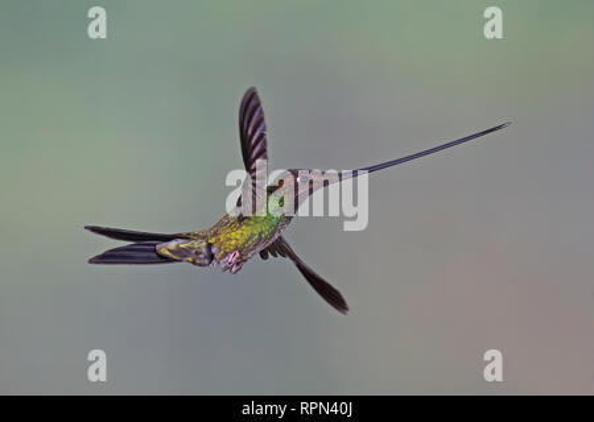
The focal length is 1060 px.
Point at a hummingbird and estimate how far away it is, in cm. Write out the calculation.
Location: (239, 222)
Endpoints: (89, 261), (508, 123)
Span in the image = sqrt((508 - 89)**2 + (261 - 123)**2) = 441 px
Real span ~ 22.0 cm
Distance from the camera = focal length * real span / span in the image = 1060 * 22.0 / 441 = 52.9 cm
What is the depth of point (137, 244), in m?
0.47
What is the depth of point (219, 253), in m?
0.53
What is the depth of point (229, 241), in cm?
54.2
